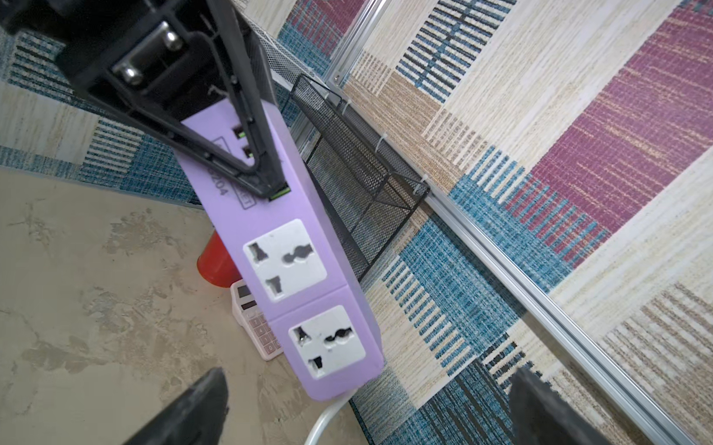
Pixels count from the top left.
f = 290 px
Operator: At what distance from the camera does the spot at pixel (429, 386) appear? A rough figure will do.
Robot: 50 centimeters.
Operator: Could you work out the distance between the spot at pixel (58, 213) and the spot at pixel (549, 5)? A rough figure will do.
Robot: 84 centimeters.
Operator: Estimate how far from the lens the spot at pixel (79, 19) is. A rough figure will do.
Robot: 12 centimeters.
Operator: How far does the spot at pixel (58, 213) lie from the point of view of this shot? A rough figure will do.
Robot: 49 centimeters.
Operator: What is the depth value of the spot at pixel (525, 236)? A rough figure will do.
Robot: 43 centimeters.
